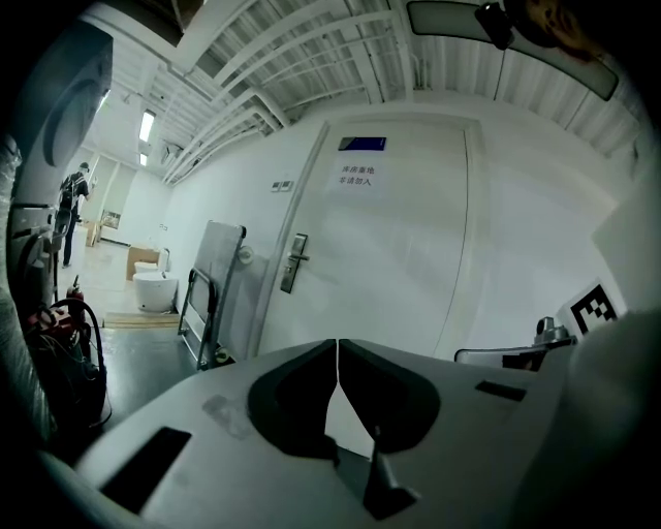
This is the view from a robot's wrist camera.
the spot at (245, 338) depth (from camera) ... 0.958 m
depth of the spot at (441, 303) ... 0.549 m
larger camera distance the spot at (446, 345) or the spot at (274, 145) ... the spot at (274, 145)
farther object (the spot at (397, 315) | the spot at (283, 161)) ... the spot at (283, 161)
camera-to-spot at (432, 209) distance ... 0.611 m
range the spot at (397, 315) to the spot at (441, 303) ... 0.190 m
